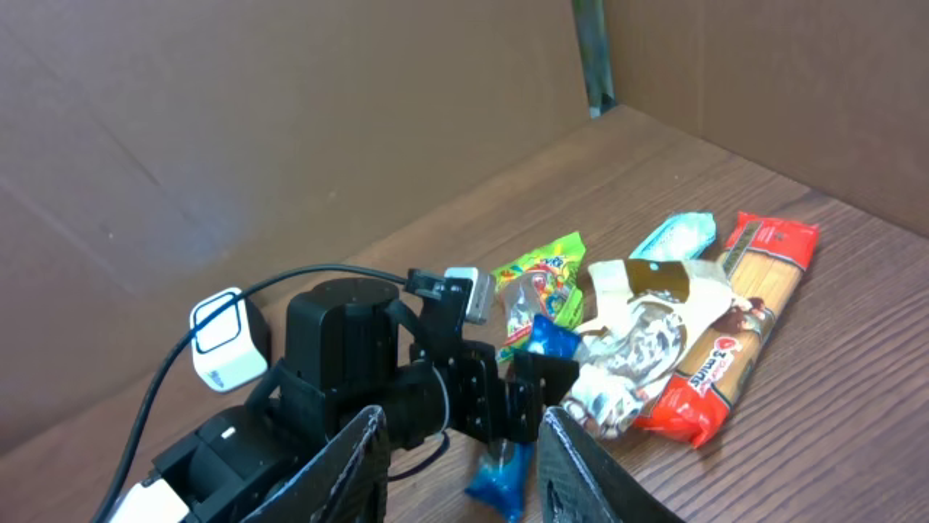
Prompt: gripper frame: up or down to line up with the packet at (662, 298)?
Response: down

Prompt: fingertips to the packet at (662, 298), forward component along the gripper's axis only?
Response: 14.1in

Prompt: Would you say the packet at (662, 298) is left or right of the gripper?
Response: right

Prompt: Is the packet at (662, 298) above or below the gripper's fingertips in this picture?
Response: above

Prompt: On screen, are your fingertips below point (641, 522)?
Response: no

